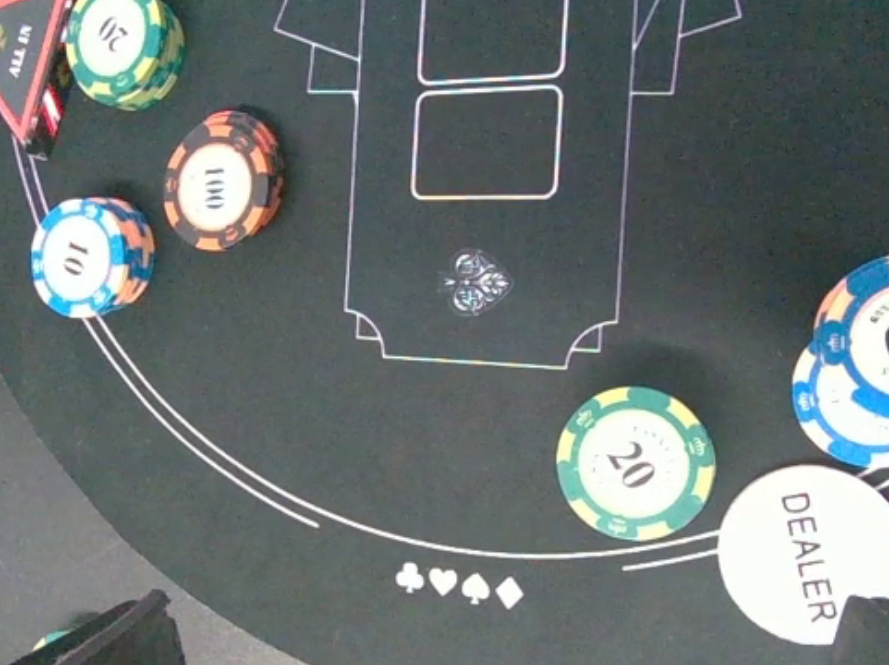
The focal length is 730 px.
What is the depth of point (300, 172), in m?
0.24
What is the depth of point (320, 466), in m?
0.24
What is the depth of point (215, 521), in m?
0.25
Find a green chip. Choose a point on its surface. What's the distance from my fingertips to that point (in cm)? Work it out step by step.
Where the fingertips would meet: at (505, 636), depth ≈ 9.6 cm
Green chip: at (636, 466), depth ≈ 18.6 cm
Forward = object depth − fingertip depth = 18.6 − 9.6 = 9.0 cm
Right of the fingertips ≈ 3.6 cm
Down from the fingertips ≈ -1.2 cm
Total distance = √(forward² + right² + down²) = √(9.0² + 3.6² + (-1.2)²) = 9.8 cm
